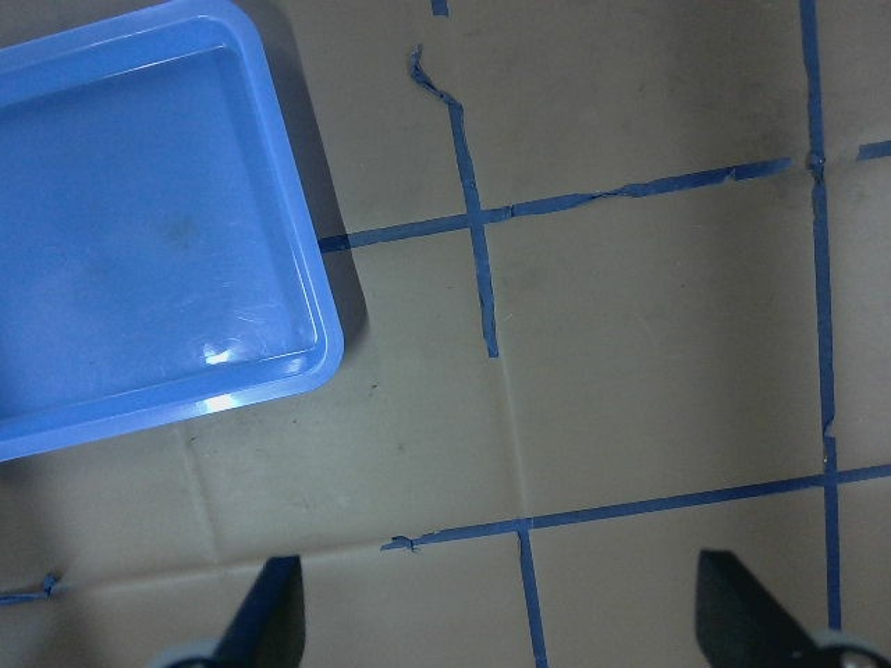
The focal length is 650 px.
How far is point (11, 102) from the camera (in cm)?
44.3
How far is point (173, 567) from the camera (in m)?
0.52
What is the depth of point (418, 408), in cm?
48.8
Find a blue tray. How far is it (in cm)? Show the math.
Pixel: (164, 298)
Edge pixels: (85, 26), (176, 420)
Apparent size = √((176 - 85)² + (420 - 26)²) = 404 px
Real size ≈ 26.5 cm
Distance = focal length · real size / apparent size = 650 · 26.5 / 404 = 42.6 cm
